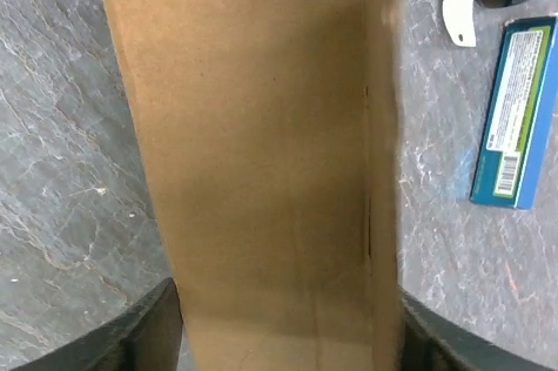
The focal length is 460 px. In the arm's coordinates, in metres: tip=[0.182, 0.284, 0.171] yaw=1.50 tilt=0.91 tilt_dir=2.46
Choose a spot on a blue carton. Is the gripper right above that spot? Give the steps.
Blue carton: at (536, 42)
Going straight down, the gripper lands at: (121, 225)
Error right in the image: about 0.399 m
Error up in the image: about 0.146 m
Image right, in the arm's axes = (cos(yaw), sin(yaw)) = (cos(1.50), sin(1.50)) = (0.071, 0.997)
Image up, in the arm's axes = (-sin(yaw), cos(yaw)) = (-0.997, 0.071)
Move = error right * image right + error up * image up = 0.399 * (0.071, 0.997) + 0.146 * (-0.997, 0.071) = (-0.117, 0.408) m
Goal = tip + move = (0.182, 0.284) + (-0.117, 0.408) = (0.065, 0.692) m
Length of the move = sqrt((-0.117)^2 + 0.408^2) = 0.424 m
Lined up (within 0.02 m)? 0.424 >= 0.02, so no
